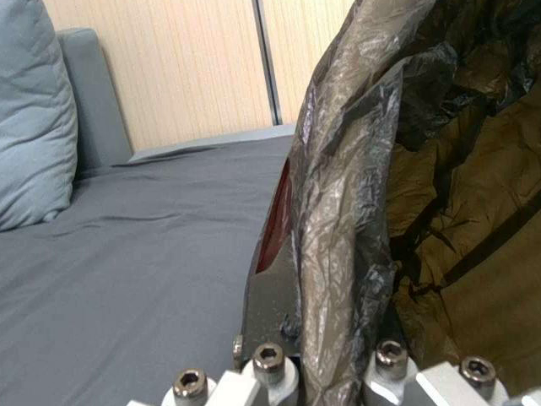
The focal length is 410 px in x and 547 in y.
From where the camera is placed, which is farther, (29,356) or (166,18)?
(166,18)

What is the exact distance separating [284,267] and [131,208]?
0.745m

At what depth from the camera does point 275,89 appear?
3.491 ft

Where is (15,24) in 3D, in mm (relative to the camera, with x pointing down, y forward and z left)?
(-311, 976, 591)

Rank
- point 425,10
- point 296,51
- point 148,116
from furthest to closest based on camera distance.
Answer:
point 148,116 > point 296,51 > point 425,10

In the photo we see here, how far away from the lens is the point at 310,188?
0.355 feet

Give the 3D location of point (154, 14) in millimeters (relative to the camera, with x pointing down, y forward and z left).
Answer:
(-364, 1091, 299)

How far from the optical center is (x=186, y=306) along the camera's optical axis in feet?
1.623

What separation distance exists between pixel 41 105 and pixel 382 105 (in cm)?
106.0

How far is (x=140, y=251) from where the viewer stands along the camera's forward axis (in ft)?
2.132

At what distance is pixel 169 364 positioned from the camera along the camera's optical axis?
41.7 cm

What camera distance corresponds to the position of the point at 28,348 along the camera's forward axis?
0.502m

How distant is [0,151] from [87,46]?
0.308m

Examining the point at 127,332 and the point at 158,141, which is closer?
the point at 127,332

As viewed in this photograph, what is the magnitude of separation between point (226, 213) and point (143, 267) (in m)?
0.155

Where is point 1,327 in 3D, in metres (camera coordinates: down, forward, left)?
(0.127, 0.557, 0.366)

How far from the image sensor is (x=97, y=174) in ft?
3.541

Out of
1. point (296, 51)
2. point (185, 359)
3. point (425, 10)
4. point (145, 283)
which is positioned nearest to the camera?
point (425, 10)

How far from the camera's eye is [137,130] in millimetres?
1231

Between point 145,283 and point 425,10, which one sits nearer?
point 425,10

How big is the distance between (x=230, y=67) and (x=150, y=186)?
33.2cm

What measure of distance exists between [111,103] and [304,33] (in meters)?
0.548

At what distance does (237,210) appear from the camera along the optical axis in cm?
69.1
